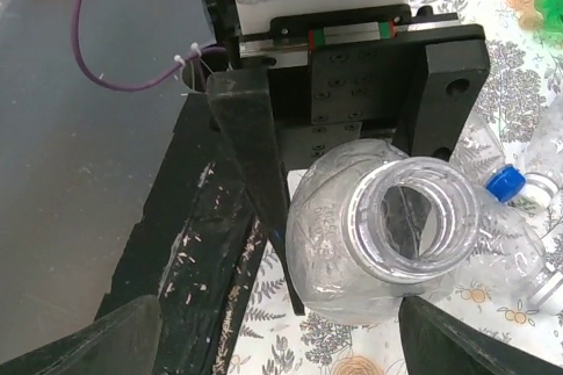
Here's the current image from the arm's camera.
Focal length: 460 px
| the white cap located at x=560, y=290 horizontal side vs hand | right |
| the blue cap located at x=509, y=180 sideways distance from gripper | right 7.7 inches |
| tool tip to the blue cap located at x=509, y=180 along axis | 8.5 inches |
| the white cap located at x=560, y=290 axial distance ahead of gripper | 4.4 inches |
